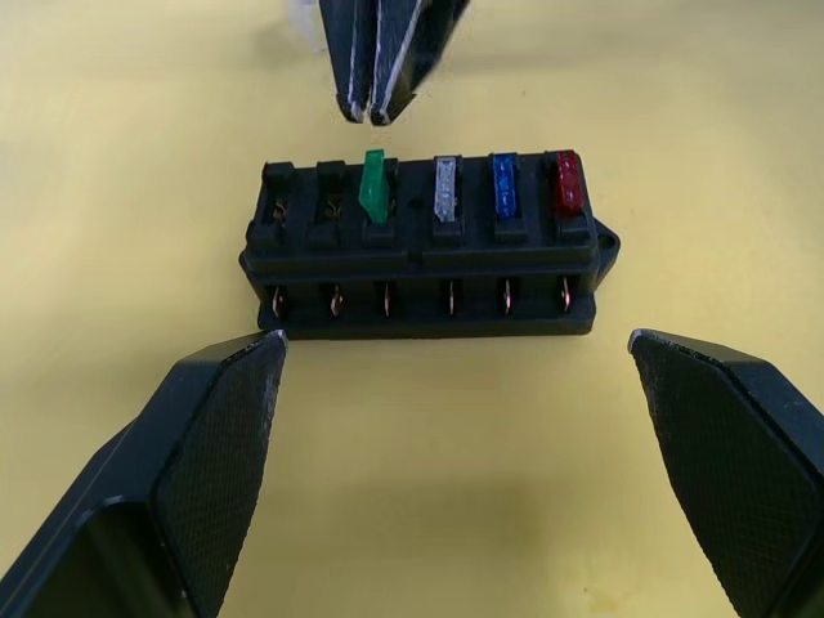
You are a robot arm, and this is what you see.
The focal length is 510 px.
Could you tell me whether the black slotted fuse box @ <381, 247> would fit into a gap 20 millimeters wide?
No.

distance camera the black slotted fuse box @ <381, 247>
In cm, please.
13.0 centimeters.

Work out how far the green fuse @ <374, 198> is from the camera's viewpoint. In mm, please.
128 millimeters.

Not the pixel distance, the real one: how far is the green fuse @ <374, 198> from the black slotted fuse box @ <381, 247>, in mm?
12 millimeters.

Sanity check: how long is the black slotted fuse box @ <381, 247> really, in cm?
10.5 centimeters.

